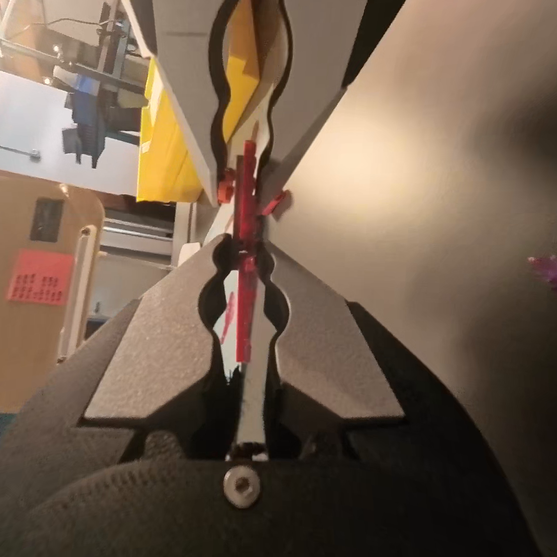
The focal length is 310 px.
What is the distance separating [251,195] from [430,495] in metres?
0.108

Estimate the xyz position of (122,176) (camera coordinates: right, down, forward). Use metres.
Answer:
(-2.463, -1.602, 4.651)

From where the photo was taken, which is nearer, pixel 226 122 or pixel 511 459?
pixel 511 459

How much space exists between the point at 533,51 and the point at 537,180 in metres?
0.047

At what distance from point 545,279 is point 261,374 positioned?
7.55 inches

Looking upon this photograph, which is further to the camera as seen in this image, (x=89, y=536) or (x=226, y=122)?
(x=226, y=122)

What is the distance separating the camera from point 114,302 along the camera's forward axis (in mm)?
3808

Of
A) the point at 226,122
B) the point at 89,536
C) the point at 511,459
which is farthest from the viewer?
the point at 226,122

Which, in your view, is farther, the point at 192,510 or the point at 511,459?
the point at 511,459

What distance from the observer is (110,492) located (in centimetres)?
4.7

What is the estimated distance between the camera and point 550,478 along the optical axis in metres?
0.098

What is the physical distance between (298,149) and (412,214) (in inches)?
2.49

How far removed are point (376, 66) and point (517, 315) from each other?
15.6 centimetres

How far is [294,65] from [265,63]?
0.976 ft

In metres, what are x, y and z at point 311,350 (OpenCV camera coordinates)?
(0.008, 0.018, 0.081)

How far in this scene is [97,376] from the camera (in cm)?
6.9

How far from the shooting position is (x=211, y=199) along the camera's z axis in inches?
5.64

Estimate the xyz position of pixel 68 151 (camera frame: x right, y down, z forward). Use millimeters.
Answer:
(-1636, -991, 2251)

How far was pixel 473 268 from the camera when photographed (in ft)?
0.408

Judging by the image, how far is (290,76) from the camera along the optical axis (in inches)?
4.14

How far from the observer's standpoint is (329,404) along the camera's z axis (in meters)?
0.069

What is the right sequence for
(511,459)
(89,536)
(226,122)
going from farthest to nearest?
(226,122) > (511,459) > (89,536)

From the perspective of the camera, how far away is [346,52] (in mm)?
101
